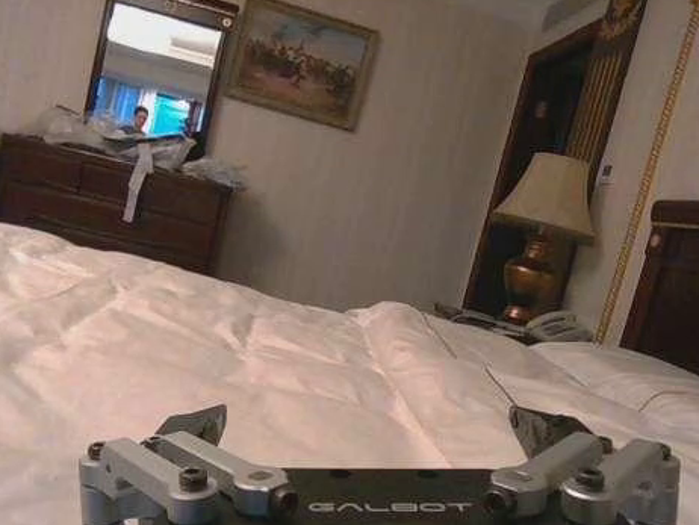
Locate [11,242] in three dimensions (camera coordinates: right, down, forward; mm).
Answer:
(-861, -50, 1487)

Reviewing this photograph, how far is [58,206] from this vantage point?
10.003 ft

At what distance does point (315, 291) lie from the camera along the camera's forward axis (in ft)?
12.551

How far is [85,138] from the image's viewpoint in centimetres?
311.5

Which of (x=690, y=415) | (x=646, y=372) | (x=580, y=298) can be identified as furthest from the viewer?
(x=580, y=298)

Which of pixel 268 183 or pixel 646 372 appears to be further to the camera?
pixel 268 183

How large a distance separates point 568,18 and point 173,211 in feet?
8.013

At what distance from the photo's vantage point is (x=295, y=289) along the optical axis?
3.803 meters

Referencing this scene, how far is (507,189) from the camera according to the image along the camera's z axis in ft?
12.368

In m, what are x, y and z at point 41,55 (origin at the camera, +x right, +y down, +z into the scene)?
(-1.789, -1.205, 3.424)

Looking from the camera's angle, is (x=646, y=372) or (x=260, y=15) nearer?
(x=646, y=372)

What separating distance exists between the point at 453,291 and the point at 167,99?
2.160 metres

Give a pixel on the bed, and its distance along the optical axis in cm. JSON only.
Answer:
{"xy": [91, 324], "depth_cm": 97.6}

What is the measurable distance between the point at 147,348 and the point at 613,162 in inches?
89.38

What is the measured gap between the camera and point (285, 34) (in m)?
3.601

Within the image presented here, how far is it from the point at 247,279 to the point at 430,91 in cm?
165.8

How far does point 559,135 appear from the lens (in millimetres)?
3650

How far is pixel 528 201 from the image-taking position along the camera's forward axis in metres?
2.477
